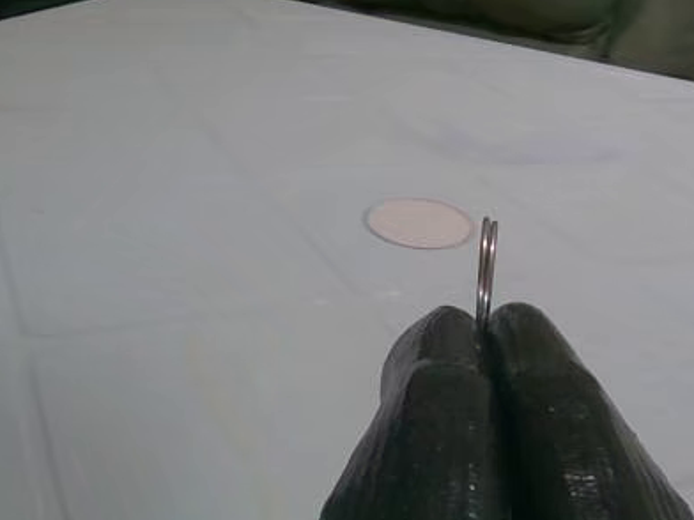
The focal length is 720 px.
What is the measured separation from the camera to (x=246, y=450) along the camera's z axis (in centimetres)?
17.5

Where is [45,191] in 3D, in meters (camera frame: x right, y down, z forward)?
(-0.119, -0.027, 0.296)

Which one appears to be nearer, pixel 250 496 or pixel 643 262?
pixel 250 496

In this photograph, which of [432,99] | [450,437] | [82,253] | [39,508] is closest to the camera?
[450,437]

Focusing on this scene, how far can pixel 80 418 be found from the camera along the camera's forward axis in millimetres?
183

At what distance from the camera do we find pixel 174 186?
307 millimetres

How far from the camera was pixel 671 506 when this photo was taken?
0.200ft

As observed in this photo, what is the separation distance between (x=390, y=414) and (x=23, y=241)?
0.23 m

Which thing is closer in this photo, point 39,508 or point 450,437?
point 450,437

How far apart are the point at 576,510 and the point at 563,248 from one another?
0.23 m

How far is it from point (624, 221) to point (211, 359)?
0.20 metres

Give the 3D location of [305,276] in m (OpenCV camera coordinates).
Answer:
(-0.014, 0.006, 0.249)

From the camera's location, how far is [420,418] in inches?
2.60

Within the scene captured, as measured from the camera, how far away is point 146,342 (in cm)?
21.2

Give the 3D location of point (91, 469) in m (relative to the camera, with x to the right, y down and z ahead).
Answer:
(-0.059, 0.049, 0.168)

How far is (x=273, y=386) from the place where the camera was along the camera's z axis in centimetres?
19.7

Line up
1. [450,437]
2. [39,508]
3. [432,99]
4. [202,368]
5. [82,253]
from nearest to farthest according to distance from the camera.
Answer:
[450,437]
[39,508]
[202,368]
[82,253]
[432,99]

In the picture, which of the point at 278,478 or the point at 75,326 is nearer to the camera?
the point at 278,478

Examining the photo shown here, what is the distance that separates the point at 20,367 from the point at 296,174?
0.16 meters

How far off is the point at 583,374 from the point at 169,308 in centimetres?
17.5

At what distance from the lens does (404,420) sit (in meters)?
0.07

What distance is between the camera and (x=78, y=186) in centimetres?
30.1
